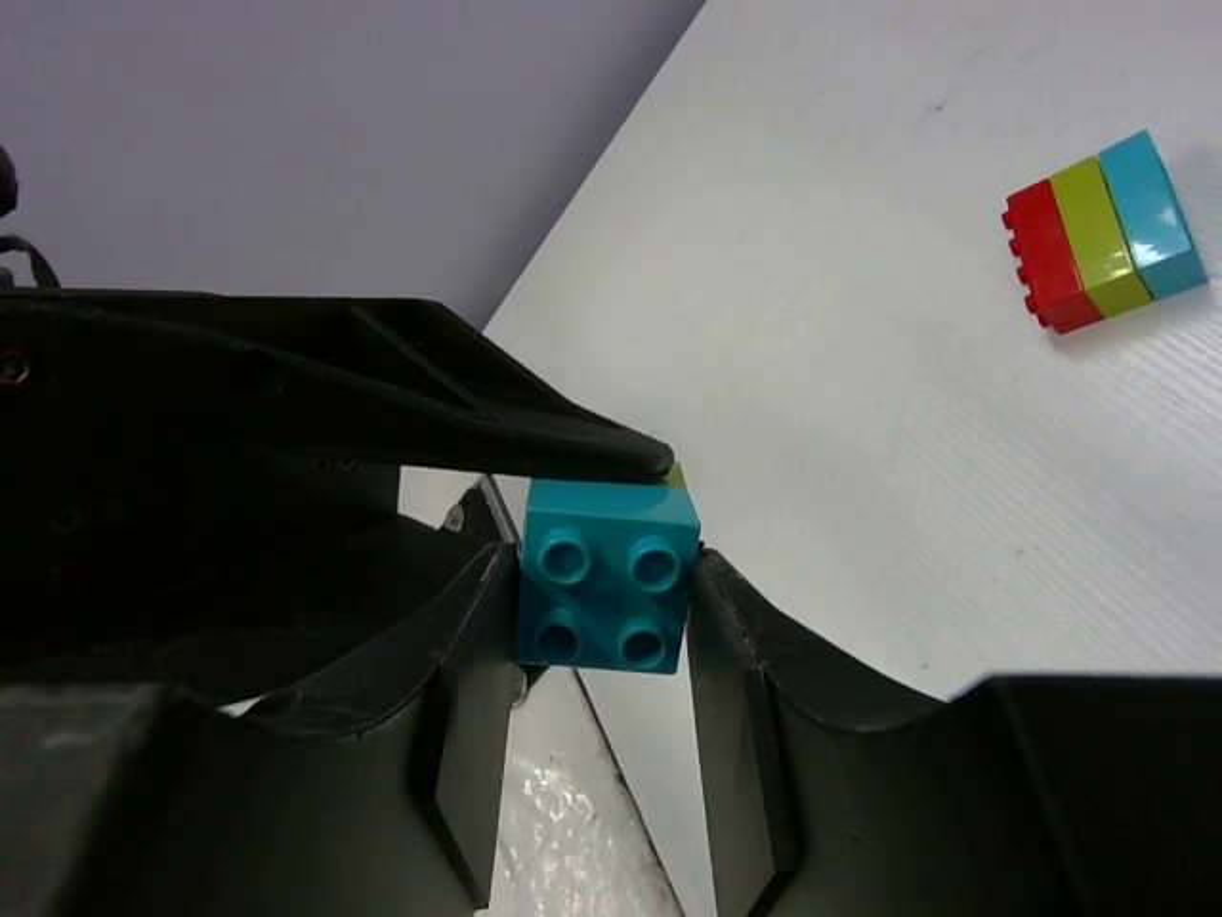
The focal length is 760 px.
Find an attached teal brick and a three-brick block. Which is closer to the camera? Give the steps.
Attached teal brick: pixel (606, 574), depth ≈ 13.4 cm
Three-brick block: pixel (1102, 230), depth ≈ 31.5 cm
Depths: 13.4 < 31.5
Closer to the camera: attached teal brick
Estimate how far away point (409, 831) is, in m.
0.07
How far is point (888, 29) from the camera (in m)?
0.47
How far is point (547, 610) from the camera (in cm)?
13.6
